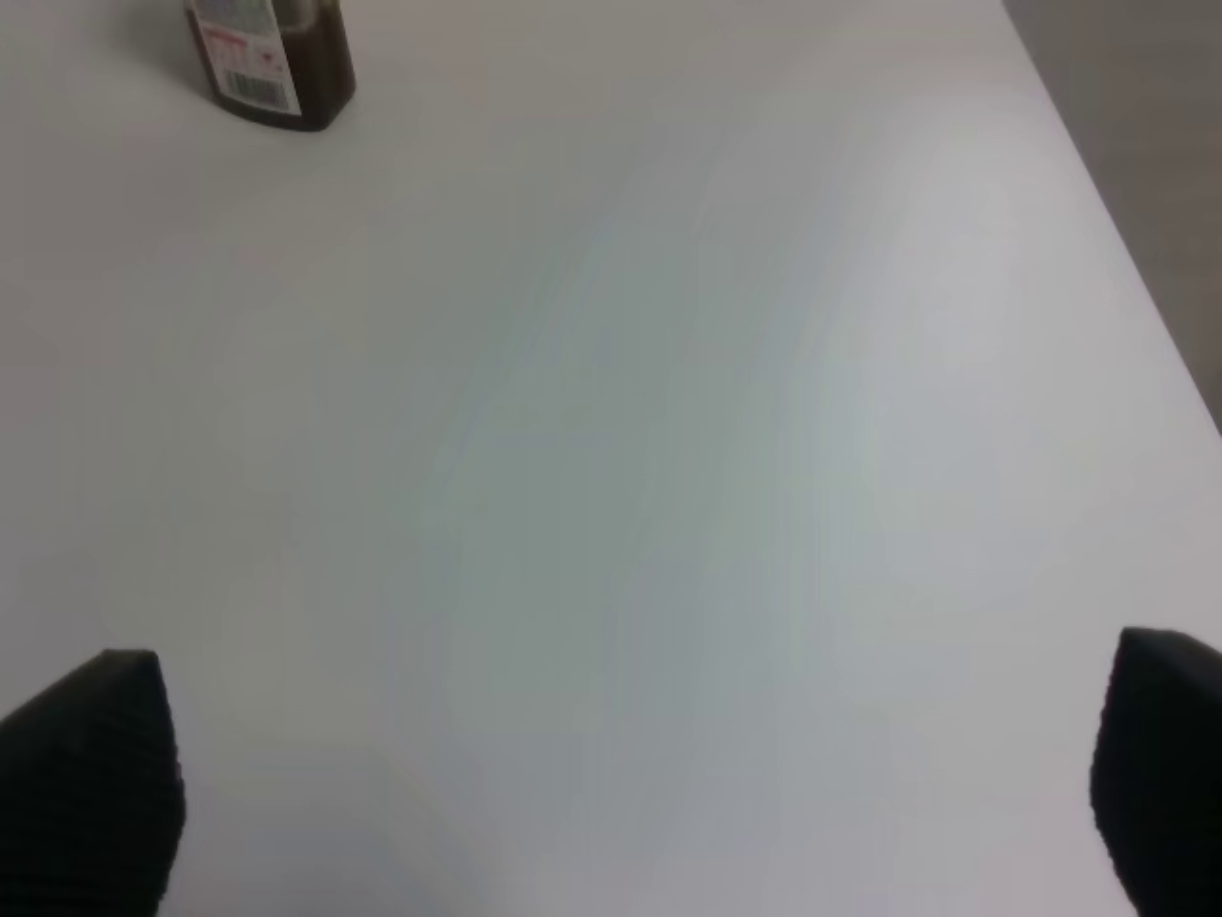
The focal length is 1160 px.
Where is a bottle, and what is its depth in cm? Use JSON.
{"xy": [316, 67], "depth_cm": 47.4}
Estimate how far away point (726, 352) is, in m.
0.424
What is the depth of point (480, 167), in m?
0.483
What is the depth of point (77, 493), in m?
0.372
